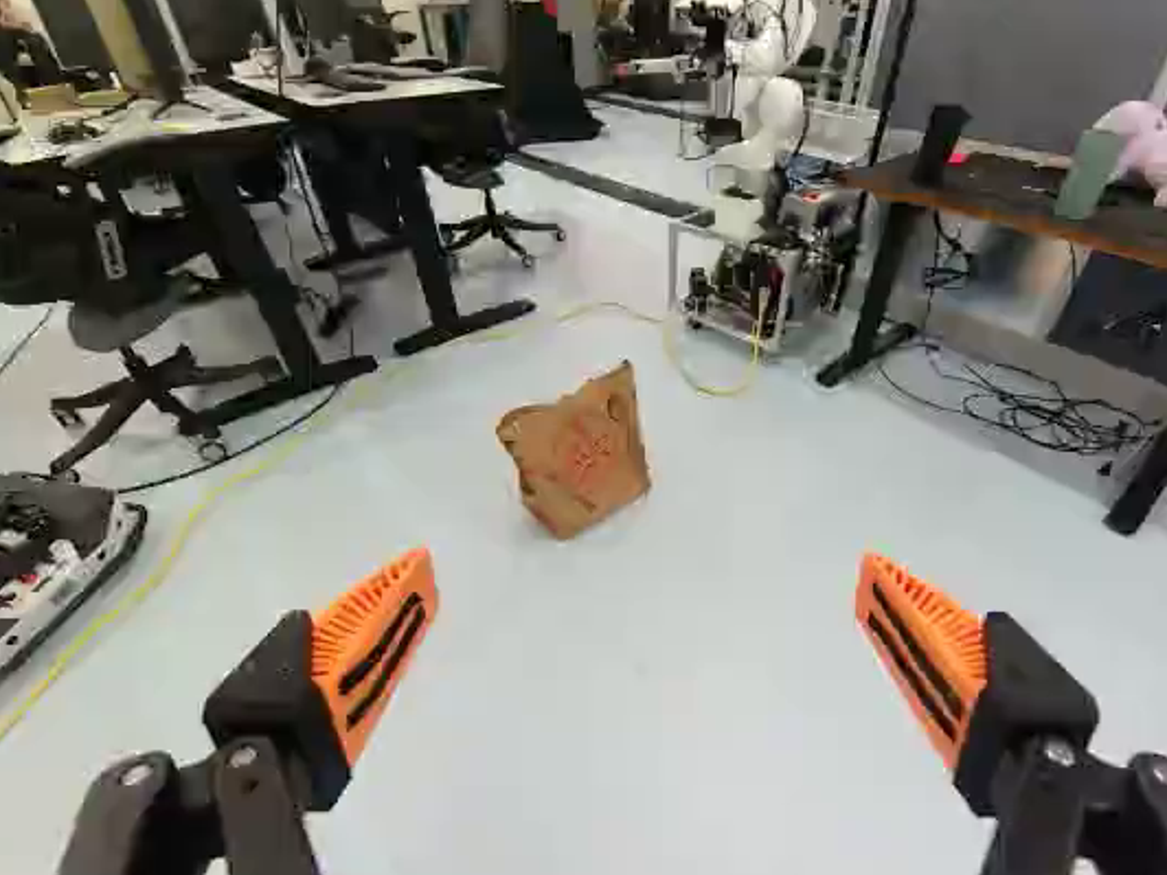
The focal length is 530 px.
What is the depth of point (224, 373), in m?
1.644
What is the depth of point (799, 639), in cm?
108.3
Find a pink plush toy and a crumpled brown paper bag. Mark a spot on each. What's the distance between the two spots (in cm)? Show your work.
Pink plush toy: pixel (1163, 154), depth ≈ 119.7 cm
Crumpled brown paper bag: pixel (582, 459), depth ≈ 125.6 cm
Difference in the image plane ≈ 154.5 cm
Depth difference = 125.6 − 119.7 = 5.9 cm
Total distance = √(difference in the image plane² + depth difference²) = √(154.5² + 5.9²) = 154.6 cm
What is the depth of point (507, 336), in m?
2.022
